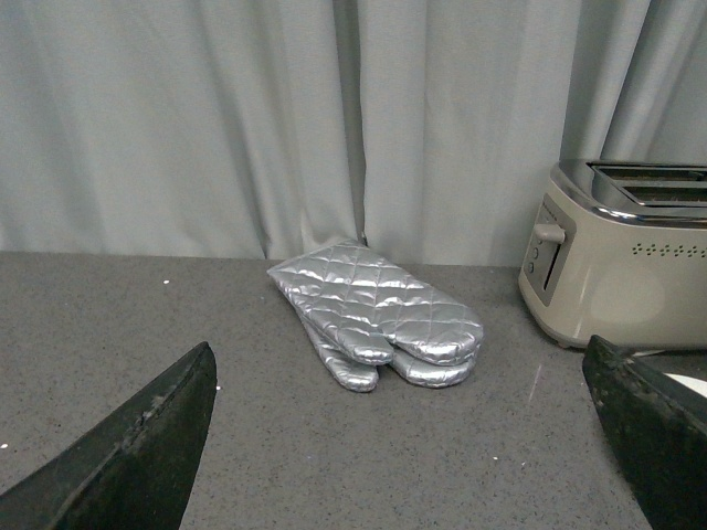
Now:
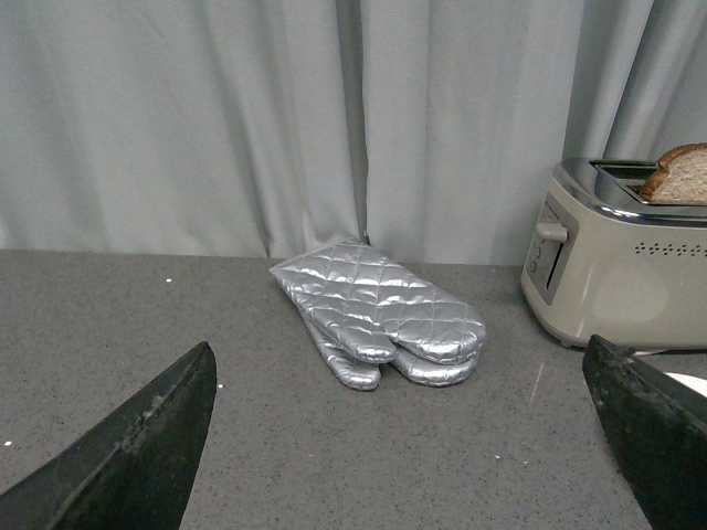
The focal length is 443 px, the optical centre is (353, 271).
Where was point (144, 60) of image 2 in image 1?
[141, 61]
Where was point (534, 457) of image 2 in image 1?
[532, 458]
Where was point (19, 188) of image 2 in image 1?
[16, 189]
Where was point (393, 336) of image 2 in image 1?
[391, 337]
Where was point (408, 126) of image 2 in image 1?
[405, 127]
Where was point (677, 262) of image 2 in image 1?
[674, 263]
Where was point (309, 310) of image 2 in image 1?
[307, 312]
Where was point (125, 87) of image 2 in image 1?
[122, 89]
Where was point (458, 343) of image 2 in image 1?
[456, 345]
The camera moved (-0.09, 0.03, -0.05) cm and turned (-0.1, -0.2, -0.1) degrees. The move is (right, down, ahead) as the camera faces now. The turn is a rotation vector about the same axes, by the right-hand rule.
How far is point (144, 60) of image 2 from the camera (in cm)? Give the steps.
Match in image 1: (141, 61)
Lens distortion: small
Corrected for the turn = (141, 61) rotated by (0.1, 0.2, 0.1) degrees = (143, 60)
Parallax in x = 143 - 144 = -1 px, too small to triangulate
Depth ≈ 53.9 cm
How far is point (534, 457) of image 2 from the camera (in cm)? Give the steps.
Match in image 1: (532, 458)
Lens distortion: small
Corrected for the turn = (532, 458) rotated by (0.1, 0.2, 0.1) degrees = (533, 458)
Parallax in x = 533 - 534 = -1 px, too small to triangulate
Depth ≈ 40.2 cm
